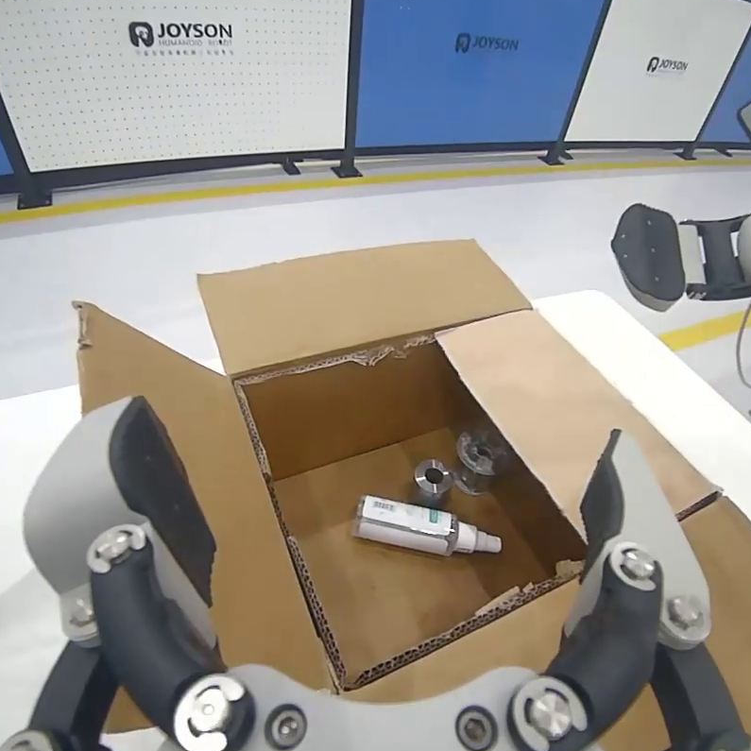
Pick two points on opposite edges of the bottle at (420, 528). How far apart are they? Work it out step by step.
Physical span ~ 14.0 cm
Edges: (355, 514), (501, 545)
Span in pixels = sqrt((501 - 355)**2 + (545 - 514)**2) = 149 px
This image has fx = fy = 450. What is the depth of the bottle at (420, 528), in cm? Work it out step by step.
Depth = focal length * physical span / span in pixels = 450 * 14.0 / 149 = 42.3 cm
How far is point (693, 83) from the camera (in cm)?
280.8
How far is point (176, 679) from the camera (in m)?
0.063
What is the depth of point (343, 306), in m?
0.410
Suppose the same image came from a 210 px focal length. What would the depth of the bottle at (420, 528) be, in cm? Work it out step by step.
Depth = focal length * physical span / span in pixels = 210 * 14.0 / 149 = 19.7 cm
